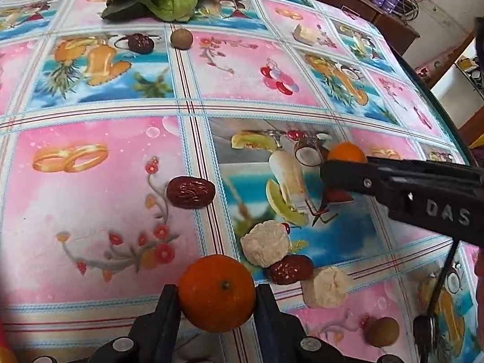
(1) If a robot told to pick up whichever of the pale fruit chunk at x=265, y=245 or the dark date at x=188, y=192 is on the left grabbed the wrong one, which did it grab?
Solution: The pale fruit chunk.
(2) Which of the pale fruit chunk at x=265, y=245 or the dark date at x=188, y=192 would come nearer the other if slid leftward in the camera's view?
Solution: The pale fruit chunk.
